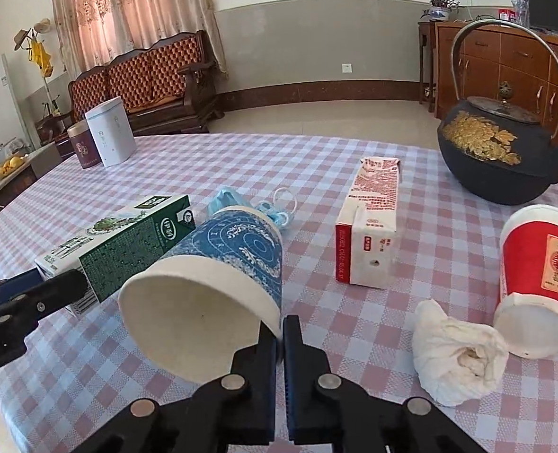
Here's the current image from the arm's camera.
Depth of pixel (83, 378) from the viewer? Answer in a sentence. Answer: It's 6.0 in away.
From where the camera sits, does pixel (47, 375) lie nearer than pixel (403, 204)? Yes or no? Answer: yes
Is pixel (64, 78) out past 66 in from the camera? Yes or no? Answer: yes
